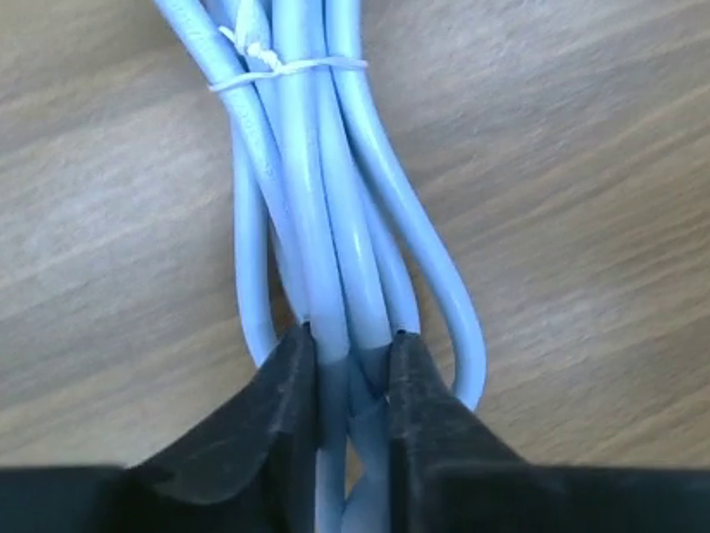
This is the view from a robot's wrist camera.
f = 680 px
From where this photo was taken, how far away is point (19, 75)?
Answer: Point (19, 75) sits about 15.7 cm away.
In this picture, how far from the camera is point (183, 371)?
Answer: Maybe 17.4 cm.
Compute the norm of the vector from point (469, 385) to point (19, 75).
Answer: I get 12.5 cm.
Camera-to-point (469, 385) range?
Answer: Looks like 15.4 cm.
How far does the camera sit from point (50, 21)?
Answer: It's about 15.5 cm away.
